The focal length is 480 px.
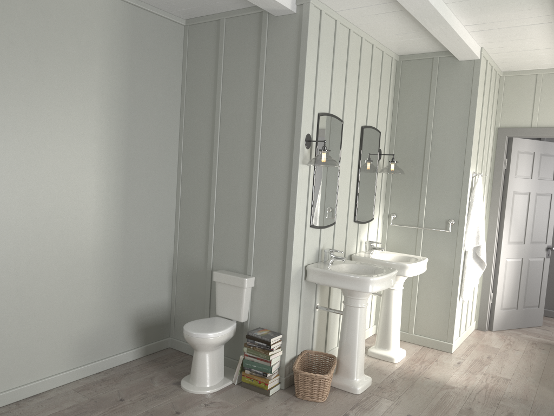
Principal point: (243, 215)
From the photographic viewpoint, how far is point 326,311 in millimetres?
3740

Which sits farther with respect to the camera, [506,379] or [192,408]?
[506,379]

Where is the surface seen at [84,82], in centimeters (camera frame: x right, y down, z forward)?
(-108, -91, 326)

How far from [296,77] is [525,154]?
323 centimetres

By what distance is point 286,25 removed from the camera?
3.38 meters

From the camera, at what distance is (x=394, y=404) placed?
3366 millimetres

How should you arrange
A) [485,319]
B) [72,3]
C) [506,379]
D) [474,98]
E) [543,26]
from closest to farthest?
[72,3], [543,26], [506,379], [474,98], [485,319]

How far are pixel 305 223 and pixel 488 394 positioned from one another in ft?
6.26

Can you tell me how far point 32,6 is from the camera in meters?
2.92

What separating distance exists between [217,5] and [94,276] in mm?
2194

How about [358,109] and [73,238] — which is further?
[358,109]

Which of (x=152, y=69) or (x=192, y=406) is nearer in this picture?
(x=192, y=406)

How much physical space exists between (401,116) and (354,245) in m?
1.41

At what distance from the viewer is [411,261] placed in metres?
4.30

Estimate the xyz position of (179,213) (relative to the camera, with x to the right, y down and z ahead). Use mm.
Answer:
(-541, -20, 4066)

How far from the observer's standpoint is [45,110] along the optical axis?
3053 millimetres

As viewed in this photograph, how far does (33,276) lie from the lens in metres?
3.10

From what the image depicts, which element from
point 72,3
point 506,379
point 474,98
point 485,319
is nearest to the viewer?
point 72,3

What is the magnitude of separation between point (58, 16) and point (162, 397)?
2596mm

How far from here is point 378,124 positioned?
175 inches

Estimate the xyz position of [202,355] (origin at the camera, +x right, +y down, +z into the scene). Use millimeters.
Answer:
(-296, 993, 3405)

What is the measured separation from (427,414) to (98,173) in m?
2.82

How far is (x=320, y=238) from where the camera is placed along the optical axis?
3727 millimetres
